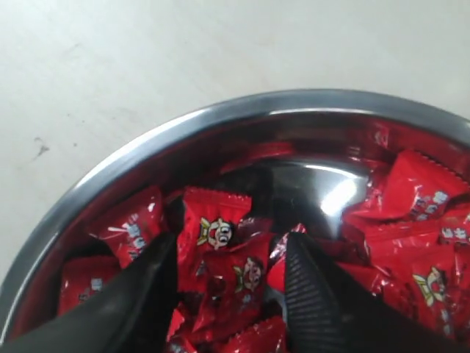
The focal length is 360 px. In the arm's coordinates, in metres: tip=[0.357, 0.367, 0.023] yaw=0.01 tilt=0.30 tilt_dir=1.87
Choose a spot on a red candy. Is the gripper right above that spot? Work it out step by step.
Red candy: pixel (85, 275)
Going straight down, the gripper lands at: (235, 244)
Offset right in the image ≈ -0.055 m
Offset up in the image ≈ -0.012 m
Image right, in the arm's axes = (cos(yaw), sin(yaw)) = (cos(0.01), sin(0.01)) = (1.000, 0.010)
Image up, in the arm's axes = (-sin(yaw), cos(yaw)) = (-0.010, 1.000)
Move = offset right × image right + offset up × image up = -0.055 × (1.000, 0.010) + (-0.012) × (-0.010, 1.000) = (-0.055, -0.013) m
New position = tip + move = (0.357, 0.367) + (-0.055, -0.013) = (0.302, 0.354) m
Distance to move = √((-0.055)² + (-0.013)²) = 0.057 m
Lined up (within 0.02 m)? 0.057 ≥ 0.02, so no
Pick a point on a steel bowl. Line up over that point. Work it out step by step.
Steel bowl: pixel (336, 129)
Going straight down, the gripper lands at: (235, 244)
Offset right in the image ≈ 0.035 m
Offset up in the image ≈ 0.044 m
Image right, in the arm's axes = (cos(yaw), sin(yaw)) = (cos(0.01), sin(0.01)) = (1.000, 0.010)
Image up, in the arm's axes = (-sin(yaw), cos(yaw)) = (-0.010, 1.000)
Move = offset right × image right + offset up × image up = 0.035 × (1.000, 0.010) + 0.044 × (-0.010, 1.000) = (0.035, 0.044) m
New position = tip + move = (0.357, 0.367) + (0.035, 0.044) = (0.392, 0.411) m
Distance to move = √(0.035² + 0.044²) = 0.056 m
Lined up to begin with (within 0.02 m)? 0.056 ≥ 0.02, so no
